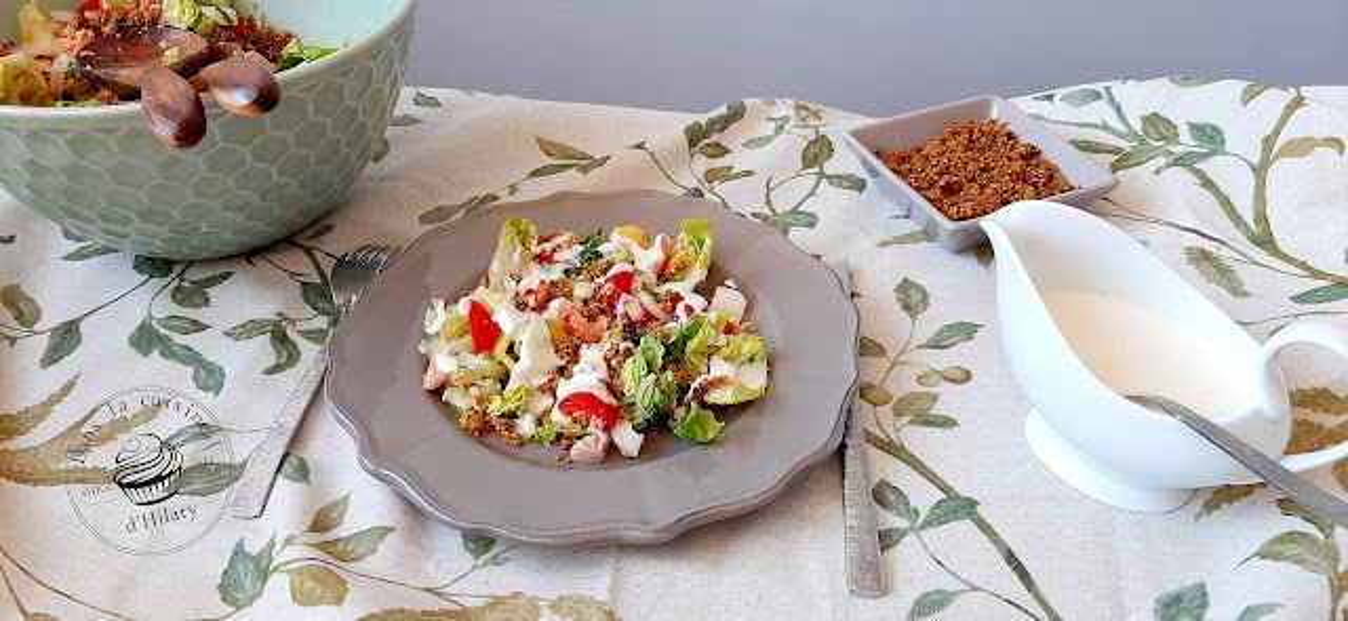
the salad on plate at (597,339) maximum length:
7.0 in
